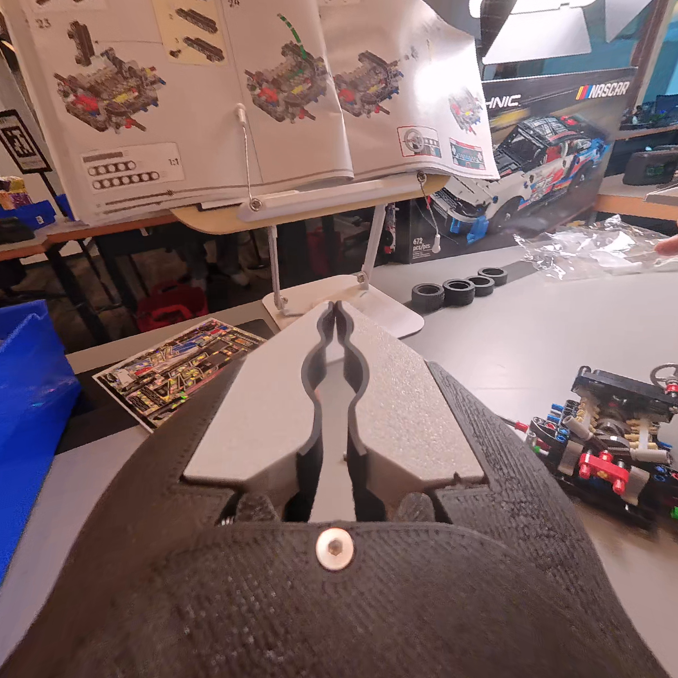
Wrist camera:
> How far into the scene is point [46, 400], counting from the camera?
I'd say 27.4 centimetres.
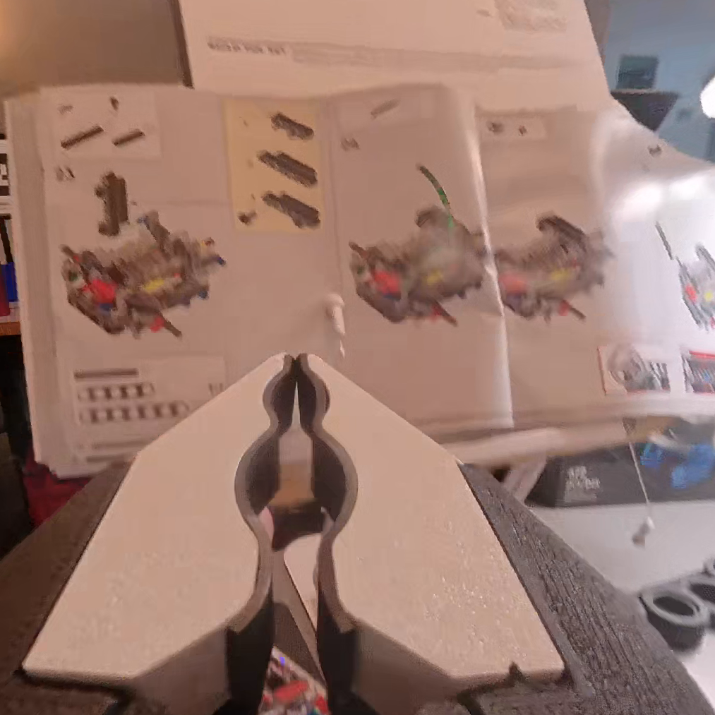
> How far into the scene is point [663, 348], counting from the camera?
I'd say 37.9 centimetres.
